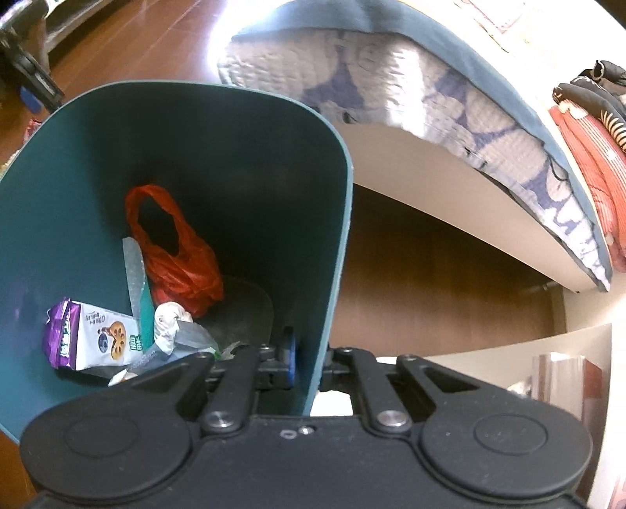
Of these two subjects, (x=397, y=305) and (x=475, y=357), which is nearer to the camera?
(x=475, y=357)

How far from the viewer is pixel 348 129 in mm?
275

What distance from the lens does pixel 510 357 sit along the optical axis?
335mm

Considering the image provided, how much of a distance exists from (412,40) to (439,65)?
0.117ft

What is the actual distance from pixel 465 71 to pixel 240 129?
0.657ft

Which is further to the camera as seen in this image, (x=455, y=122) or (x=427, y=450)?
(x=455, y=122)

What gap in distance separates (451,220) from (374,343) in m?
0.269

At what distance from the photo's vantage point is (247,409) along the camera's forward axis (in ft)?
0.202

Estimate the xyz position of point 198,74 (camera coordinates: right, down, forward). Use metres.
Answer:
(-0.254, -0.459, 0.540)

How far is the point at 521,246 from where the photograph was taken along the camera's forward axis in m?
0.513

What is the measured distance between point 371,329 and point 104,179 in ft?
1.627

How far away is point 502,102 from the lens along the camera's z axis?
20.2 cm

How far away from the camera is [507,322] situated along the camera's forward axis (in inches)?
31.59

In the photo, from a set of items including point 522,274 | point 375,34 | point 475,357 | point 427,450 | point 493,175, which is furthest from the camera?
point 522,274

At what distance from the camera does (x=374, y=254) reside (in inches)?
23.69

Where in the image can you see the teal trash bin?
[235,165]

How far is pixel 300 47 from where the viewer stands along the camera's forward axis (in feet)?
0.643

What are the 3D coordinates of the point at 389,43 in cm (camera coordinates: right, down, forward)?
(6.6, -17.8, 17.2)
